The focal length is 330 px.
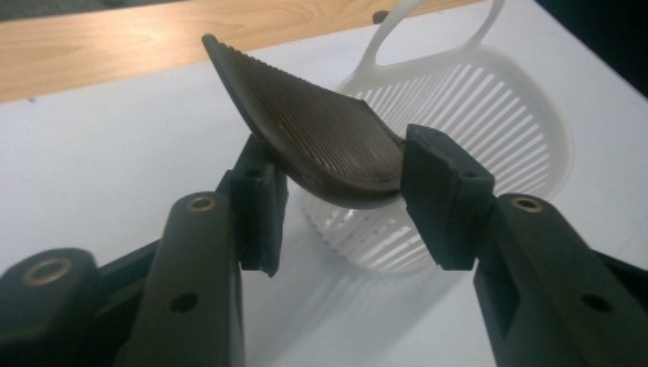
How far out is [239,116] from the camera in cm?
24.1

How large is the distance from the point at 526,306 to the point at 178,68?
263 mm

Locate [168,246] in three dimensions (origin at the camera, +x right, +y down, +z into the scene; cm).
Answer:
(-3.1, 1.2, 6.5)

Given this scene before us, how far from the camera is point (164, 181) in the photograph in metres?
0.203

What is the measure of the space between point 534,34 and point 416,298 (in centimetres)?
40.5

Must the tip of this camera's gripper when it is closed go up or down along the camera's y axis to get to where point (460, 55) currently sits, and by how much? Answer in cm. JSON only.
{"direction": "up", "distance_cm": 7.0}

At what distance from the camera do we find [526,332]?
0.060 m

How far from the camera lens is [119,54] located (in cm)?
26.5

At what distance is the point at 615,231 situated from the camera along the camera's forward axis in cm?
28.7

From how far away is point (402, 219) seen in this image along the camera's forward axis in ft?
0.450

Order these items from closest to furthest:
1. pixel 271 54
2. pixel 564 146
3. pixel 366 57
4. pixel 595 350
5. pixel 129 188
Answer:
1. pixel 595 350
2. pixel 366 57
3. pixel 564 146
4. pixel 129 188
5. pixel 271 54

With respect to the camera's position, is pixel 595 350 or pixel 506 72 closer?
pixel 595 350

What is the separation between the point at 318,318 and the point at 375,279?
0.145 ft

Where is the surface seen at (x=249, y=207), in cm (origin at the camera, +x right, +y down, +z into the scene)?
(-1.8, 0.6, 8.1)

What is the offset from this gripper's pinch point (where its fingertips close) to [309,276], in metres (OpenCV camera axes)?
(-0.013, 0.060, 0.091)

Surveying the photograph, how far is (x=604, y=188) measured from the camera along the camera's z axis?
31.2 cm

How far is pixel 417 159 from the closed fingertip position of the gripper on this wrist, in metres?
0.025

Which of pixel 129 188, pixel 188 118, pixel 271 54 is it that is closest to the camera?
pixel 129 188

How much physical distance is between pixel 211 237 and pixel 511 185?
191 mm

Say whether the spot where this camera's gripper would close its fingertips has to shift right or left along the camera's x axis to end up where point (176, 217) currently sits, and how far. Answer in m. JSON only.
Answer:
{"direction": "left", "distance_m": 0.038}

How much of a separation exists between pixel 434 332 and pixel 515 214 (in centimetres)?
15.6

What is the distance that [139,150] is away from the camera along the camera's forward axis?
0.208m

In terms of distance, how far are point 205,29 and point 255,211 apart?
0.282 metres

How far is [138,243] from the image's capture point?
7.15 inches

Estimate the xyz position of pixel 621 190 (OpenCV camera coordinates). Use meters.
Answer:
(0.286, 0.006, 0.317)

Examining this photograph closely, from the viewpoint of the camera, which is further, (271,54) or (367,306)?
(271,54)
